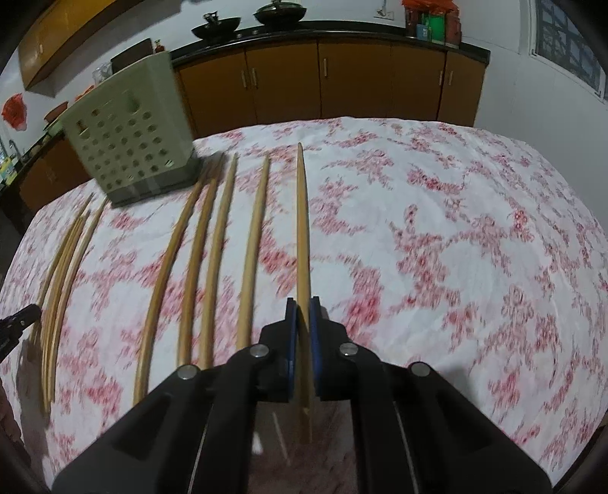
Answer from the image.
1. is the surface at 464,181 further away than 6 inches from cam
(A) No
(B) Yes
B
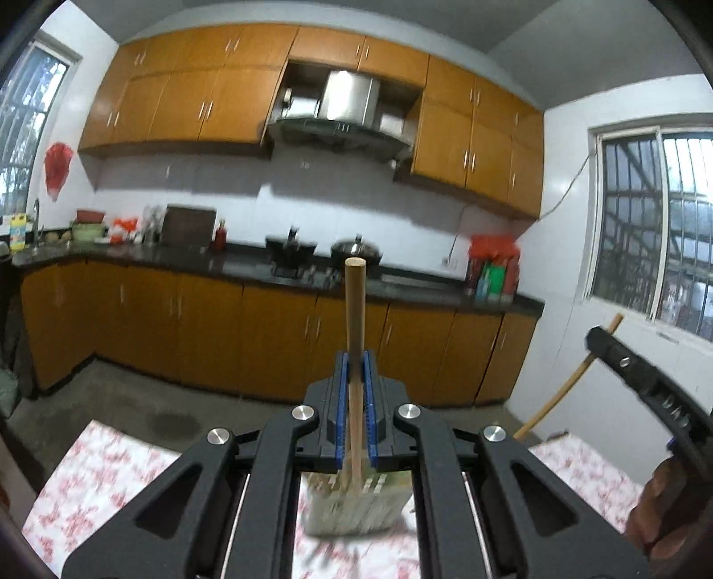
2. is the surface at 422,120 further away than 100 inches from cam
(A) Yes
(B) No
B
